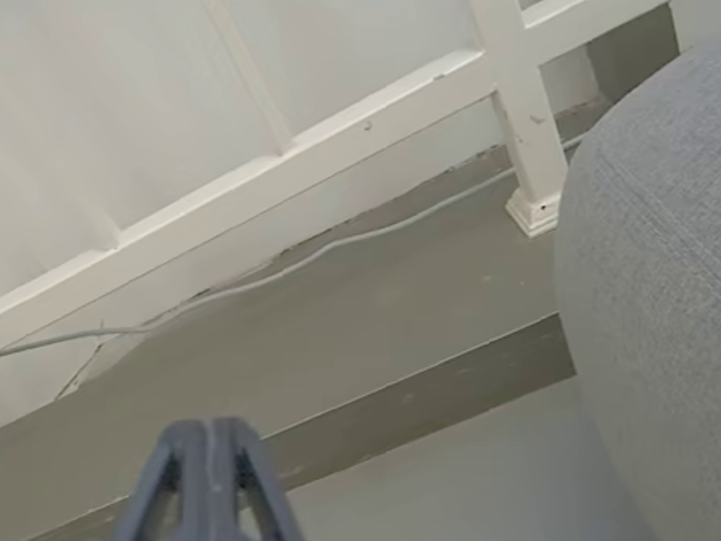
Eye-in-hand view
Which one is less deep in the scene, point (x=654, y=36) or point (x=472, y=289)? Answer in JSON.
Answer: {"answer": "point (x=472, y=289)"}
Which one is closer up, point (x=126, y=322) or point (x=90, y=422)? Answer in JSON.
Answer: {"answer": "point (x=90, y=422)"}
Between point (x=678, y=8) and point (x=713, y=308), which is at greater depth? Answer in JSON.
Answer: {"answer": "point (x=678, y=8)"}
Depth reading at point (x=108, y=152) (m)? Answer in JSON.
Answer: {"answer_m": 0.973}
